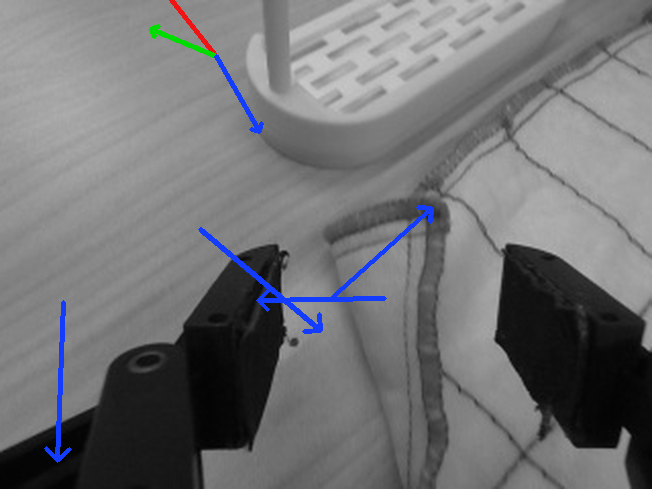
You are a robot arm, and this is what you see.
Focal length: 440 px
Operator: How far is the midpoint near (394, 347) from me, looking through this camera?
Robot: 137 mm
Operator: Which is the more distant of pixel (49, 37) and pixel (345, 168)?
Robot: pixel (49, 37)
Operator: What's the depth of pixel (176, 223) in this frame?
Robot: 158 mm
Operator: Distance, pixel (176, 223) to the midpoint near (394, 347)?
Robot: 86 mm
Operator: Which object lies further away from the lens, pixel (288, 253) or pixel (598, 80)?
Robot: pixel (598, 80)
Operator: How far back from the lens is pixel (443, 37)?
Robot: 190 mm
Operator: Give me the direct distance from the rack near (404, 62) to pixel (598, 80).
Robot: 95 mm
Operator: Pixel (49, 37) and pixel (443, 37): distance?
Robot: 172 mm
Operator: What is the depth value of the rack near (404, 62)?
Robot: 182 mm
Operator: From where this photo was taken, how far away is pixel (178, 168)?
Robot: 169 mm
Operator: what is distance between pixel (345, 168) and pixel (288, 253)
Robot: 43 mm
